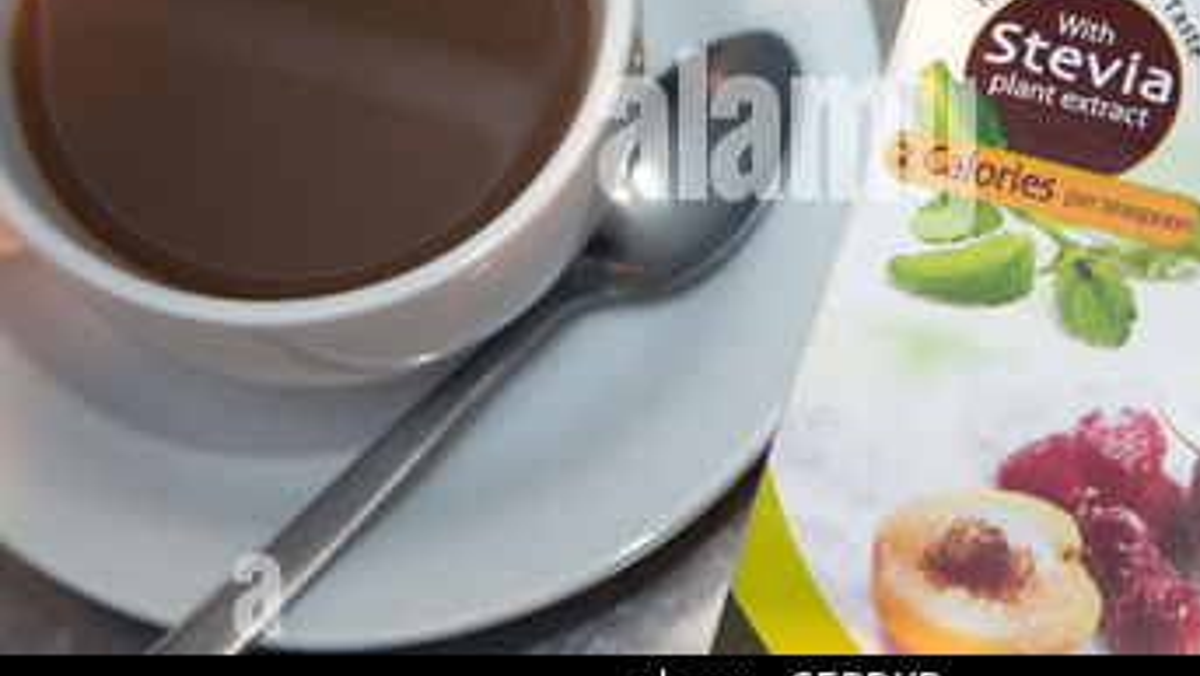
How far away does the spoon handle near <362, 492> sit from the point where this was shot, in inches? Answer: approx. 12.8 in
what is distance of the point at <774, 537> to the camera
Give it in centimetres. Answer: approx. 31.2 cm
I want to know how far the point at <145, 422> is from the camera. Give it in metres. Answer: approx. 0.338 m
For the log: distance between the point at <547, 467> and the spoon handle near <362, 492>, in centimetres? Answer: approx. 2.6 cm
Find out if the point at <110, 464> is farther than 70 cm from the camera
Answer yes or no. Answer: no
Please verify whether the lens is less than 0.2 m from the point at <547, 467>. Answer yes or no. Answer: no
